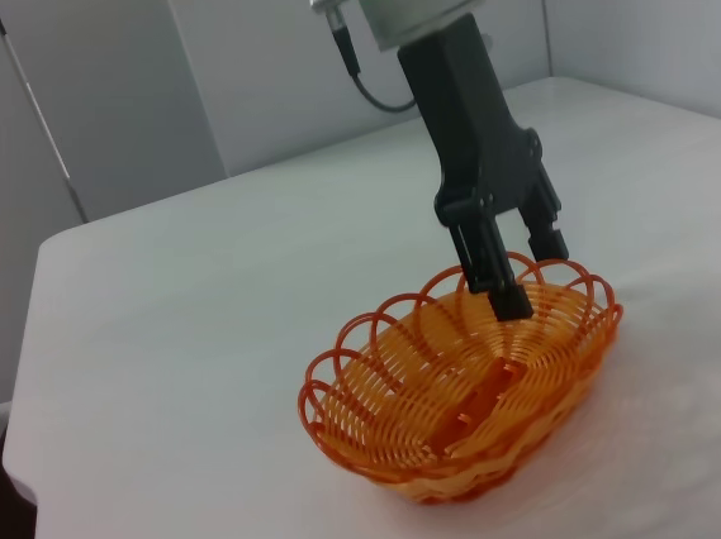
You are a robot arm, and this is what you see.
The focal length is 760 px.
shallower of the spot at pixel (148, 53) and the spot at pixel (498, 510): The spot at pixel (498, 510).
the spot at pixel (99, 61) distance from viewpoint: 108.3 centimetres.
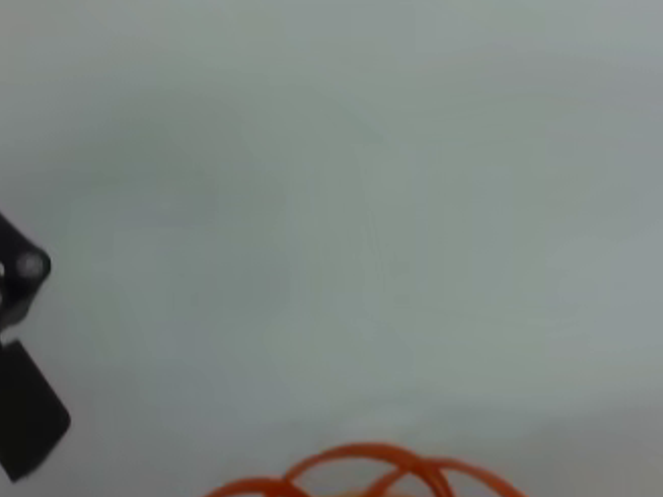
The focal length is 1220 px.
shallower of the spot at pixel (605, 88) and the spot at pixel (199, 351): The spot at pixel (199, 351).
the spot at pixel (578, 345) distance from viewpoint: 34.0 centimetres.
